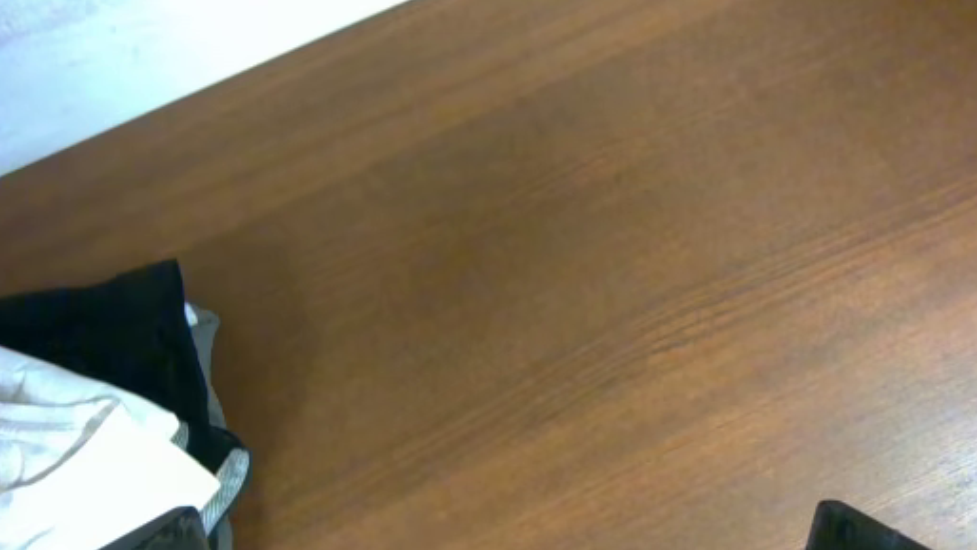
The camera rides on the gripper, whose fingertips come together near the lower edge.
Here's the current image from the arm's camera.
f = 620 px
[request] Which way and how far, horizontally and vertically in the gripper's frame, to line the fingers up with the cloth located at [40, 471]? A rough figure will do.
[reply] left: 28 cm, then down: 17 cm
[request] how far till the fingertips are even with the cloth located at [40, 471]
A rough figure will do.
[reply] approx. 22 cm
